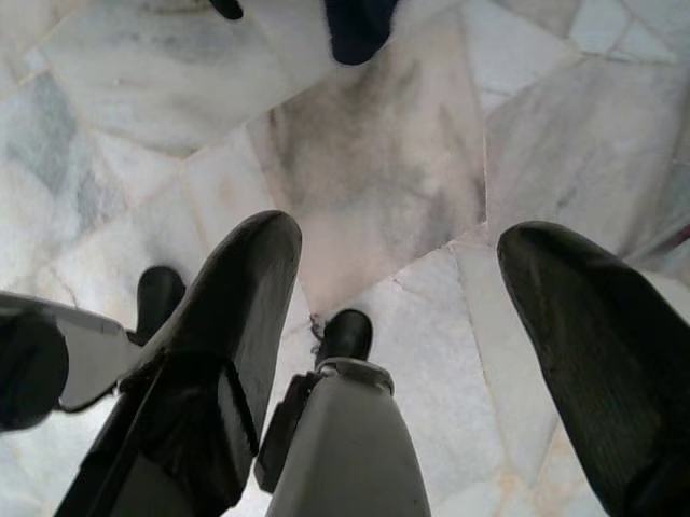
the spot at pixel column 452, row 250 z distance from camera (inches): 24.0
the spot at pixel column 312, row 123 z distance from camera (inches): 24.1
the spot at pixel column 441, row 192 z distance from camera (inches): 24.0
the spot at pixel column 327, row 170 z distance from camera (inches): 24.1
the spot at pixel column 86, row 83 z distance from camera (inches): 24.5
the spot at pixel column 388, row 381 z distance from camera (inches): 13.7
